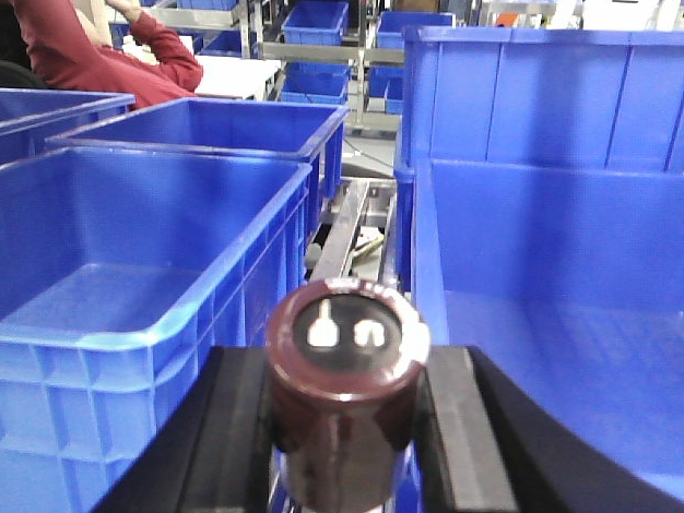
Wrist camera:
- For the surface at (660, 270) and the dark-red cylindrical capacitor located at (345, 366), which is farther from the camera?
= surface at (660, 270)
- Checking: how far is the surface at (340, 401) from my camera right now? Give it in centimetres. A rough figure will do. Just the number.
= 9
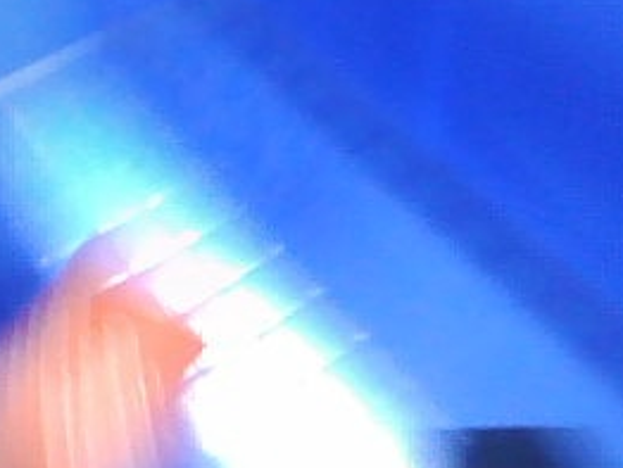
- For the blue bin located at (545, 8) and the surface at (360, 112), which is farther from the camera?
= surface at (360, 112)
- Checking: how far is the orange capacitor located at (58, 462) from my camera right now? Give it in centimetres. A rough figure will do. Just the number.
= 31
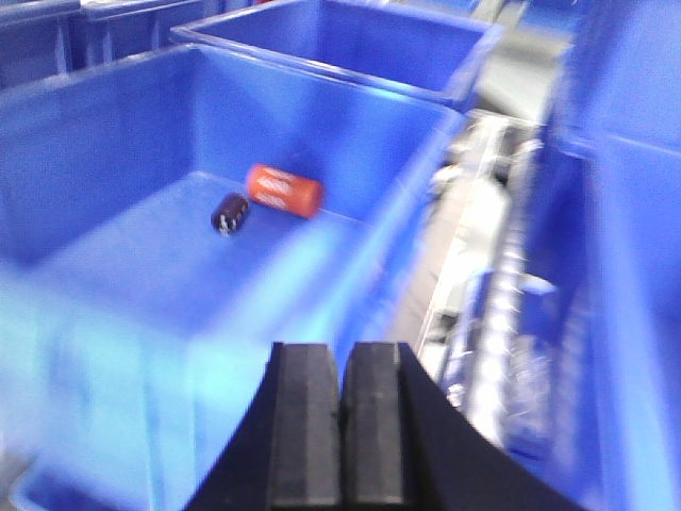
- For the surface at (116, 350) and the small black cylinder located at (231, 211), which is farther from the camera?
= small black cylinder located at (231, 211)
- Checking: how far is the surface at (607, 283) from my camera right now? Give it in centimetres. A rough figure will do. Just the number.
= 29
